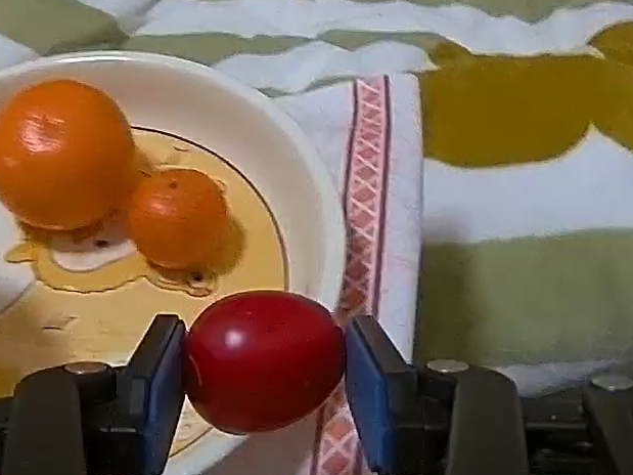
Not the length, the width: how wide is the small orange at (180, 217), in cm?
3.7cm
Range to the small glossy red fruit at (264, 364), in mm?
131mm
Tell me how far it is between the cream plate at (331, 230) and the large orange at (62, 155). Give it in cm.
10.0cm
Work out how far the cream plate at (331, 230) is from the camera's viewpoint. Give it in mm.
250mm
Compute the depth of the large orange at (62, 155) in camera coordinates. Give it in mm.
270mm
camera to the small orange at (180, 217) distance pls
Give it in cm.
26.4cm
